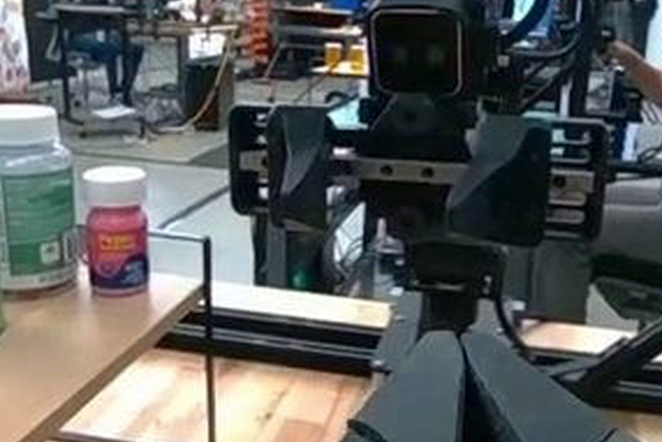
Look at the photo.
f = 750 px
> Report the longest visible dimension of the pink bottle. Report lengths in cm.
Around 8.2 centimeters.
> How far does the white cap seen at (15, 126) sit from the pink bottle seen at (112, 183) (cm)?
Around 6.4 centimeters.
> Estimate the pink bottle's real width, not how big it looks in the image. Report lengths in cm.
Around 3.6 centimeters.
